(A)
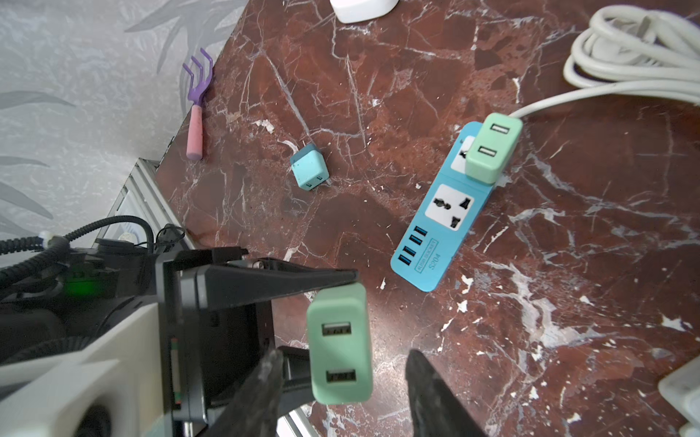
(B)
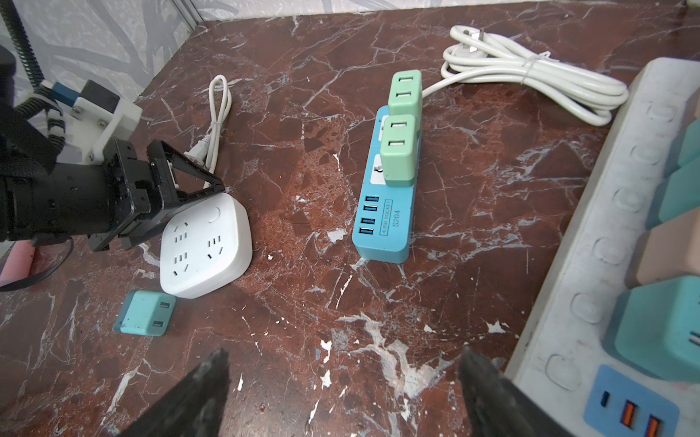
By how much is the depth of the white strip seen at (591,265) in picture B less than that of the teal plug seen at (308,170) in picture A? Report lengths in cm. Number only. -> 15.7
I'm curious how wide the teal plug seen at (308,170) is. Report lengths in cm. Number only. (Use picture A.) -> 4.6
